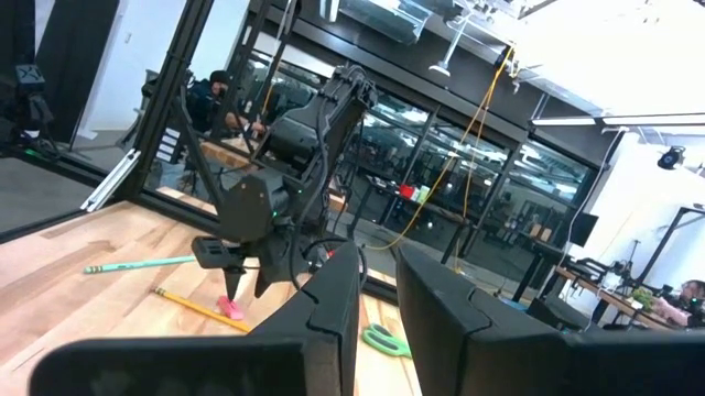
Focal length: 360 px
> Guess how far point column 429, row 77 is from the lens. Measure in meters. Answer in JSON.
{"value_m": 4.33}
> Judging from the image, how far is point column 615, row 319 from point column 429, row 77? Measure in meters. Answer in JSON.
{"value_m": 3.15}
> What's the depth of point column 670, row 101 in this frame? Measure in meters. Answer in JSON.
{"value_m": 3.48}
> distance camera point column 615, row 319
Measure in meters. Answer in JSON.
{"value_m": 3.25}
